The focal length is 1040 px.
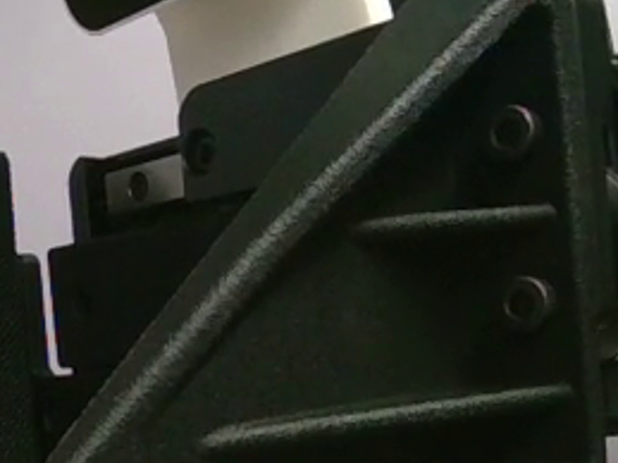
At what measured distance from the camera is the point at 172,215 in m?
0.193

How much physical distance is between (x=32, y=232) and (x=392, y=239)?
679 mm

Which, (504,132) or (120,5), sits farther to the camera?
(120,5)

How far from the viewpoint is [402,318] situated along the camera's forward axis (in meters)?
0.123

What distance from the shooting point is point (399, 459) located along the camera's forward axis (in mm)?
116

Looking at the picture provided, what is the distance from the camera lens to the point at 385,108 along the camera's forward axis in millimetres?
119

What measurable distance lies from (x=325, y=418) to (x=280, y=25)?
3.49 inches

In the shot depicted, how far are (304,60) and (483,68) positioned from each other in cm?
3.6

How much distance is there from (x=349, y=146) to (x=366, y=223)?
0.034ft

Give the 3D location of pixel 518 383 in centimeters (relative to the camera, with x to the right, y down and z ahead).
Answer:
(2.4, 1.8, 12.8)

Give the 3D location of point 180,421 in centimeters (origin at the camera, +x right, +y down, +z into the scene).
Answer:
(-1.2, 1.8, 9.9)

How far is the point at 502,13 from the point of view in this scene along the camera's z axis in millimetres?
128

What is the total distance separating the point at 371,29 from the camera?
0.153 meters

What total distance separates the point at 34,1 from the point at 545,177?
0.703 metres

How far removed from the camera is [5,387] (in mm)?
187

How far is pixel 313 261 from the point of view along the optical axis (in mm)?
115

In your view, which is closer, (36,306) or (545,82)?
(545,82)

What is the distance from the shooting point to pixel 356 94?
0.126 metres

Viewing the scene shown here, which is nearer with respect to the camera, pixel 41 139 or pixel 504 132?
pixel 504 132

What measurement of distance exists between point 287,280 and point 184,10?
0.298 feet

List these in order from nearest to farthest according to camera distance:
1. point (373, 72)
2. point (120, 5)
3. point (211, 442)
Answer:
1. point (211, 442)
2. point (373, 72)
3. point (120, 5)

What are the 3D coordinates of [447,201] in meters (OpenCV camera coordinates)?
(0.016, -0.003, 0.131)

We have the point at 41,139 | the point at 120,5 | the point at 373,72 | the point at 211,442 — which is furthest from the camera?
the point at 41,139
